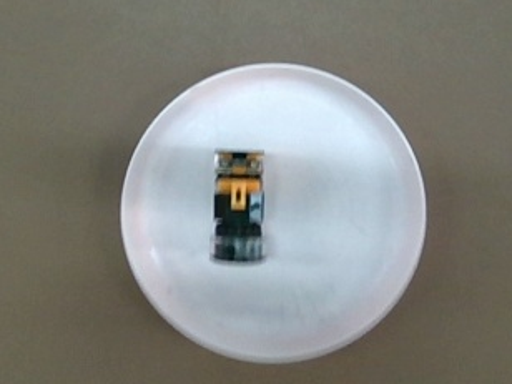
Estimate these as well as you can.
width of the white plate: 7.3 inches
